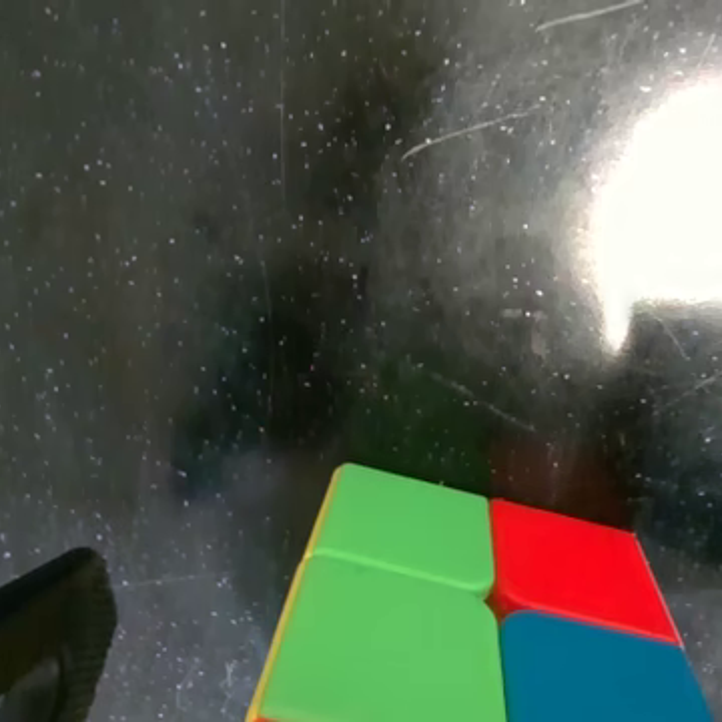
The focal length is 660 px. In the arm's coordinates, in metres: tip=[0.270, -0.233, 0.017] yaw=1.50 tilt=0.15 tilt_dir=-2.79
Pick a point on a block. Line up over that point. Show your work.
Block: at (584, 672)
Going straight down, the gripper lands at: (414, 515)
Offset right in the picture ≈ 0.022 m
Offset up in the picture ≈ 0.003 m
Picture right, in the arm's axes = (cos(yaw), sin(yaw)) = (cos(1.50), sin(1.50)) = (0.071, 0.997)
Picture up, in the arm's axes = (-sin(yaw), cos(yaw)) = (-0.997, 0.071)
Move = offset right × picture right + offset up × picture up = 0.022 × (0.071, 0.997) + 0.003 × (-0.997, 0.071) = (-0.001, 0.022) m
New position = tip + move = (0.270, -0.233) + (-0.001, 0.022) = (0.269, -0.211) m
Length of the move = √((-0.001)² + 0.022²) = 0.022 m
Already lined up (within 0.02 m)? 0.022 ≥ 0.02, so no
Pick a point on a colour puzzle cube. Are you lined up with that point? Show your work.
Colour puzzle cube: at (478, 610)
Going straight down, the gripper lands at: (414, 515)
Offset right in the picture ≈ 0.010 m
Offset up in the picture ≈ 0.006 m, ignoring height (the point only appears below the landing spot because of the viewpoint)
Picture right, in the arm's axes = (cos(yaw), sin(yaw)) = (cos(1.50), sin(1.50)) = (0.071, 0.997)
Picture up, in the arm's axes = (-sin(yaw), cos(yaw)) = (-0.997, 0.071)
Move = offset right × picture right + offset up × picture up = 0.010 × (0.071, 0.997) + 0.006 × (-0.997, 0.071) = (-0.005, 0.010) m
New position = tip + move = (0.270, -0.233) + (-0.005, 0.010) = (0.265, -0.223) m
Length of the move = √((-0.005)² + 0.010²) = 0.011 m
Lined up (within 0.02 m)? 0.011 < 0.02, so yes
